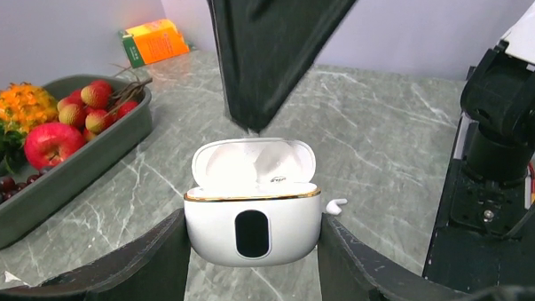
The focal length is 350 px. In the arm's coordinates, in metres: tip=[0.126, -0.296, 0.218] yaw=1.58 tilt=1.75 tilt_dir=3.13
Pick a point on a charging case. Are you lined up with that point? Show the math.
Charging case: at (253, 207)
Where the gripper would land, going straight down: (257, 220)
Error right in the picture ~ 0.002 m
Error up in the picture ~ -0.013 m, after correcting for the viewing angle (in raw pixels, the point is above the landing spot)
Picture right, in the arm's axes = (cos(yaw), sin(yaw)) = (cos(1.58), sin(1.58)) = (-0.009, 1.000)
Picture up, in the arm's axes = (-sin(yaw), cos(yaw)) = (-1.000, -0.009)
Move = error right * picture right + error up * picture up = 0.002 * (-0.009, 1.000) + (-0.013) * (-1.000, -0.009) = (0.013, 0.002) m
Target = tip + move = (0.126, -0.296) + (0.013, 0.002) = (0.139, -0.294) m
Length of the move = sqrt(0.013**2 + 0.002**2) = 0.013 m
Lined up (within 0.02 m)? 0.013 < 0.02, so yes
